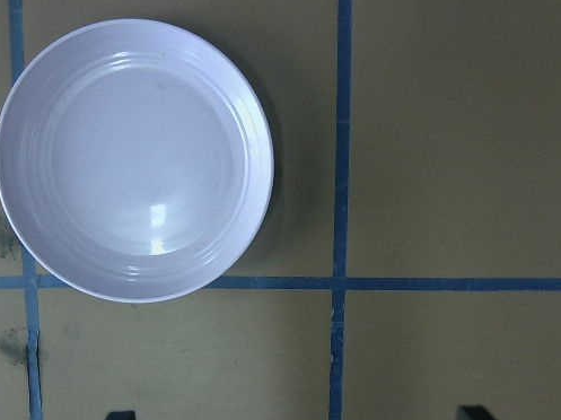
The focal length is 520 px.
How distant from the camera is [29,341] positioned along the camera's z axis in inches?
15.92

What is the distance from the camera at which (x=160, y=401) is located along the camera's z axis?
1.347 feet

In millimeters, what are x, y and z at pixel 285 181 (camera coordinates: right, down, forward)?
(3, -22, 397)

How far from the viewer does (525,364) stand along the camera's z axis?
41.3 centimetres

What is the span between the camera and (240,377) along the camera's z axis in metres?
0.410

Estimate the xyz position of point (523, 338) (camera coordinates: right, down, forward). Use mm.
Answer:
(188, 100, 411)

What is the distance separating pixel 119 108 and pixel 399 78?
0.681 feet

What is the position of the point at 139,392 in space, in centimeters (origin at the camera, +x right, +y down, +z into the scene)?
(-11.3, 14.7, 41.0)

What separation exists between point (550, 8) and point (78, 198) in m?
0.373

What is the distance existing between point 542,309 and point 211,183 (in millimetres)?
272

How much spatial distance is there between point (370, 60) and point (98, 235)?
0.242m

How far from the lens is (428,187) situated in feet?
1.310

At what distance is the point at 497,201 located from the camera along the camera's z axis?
15.79 inches

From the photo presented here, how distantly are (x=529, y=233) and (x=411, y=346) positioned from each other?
12.4cm

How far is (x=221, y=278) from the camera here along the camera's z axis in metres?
0.402

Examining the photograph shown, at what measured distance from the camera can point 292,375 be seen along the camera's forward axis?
41.1cm

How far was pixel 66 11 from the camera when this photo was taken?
383 mm

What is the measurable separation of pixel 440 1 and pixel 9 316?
0.406 meters
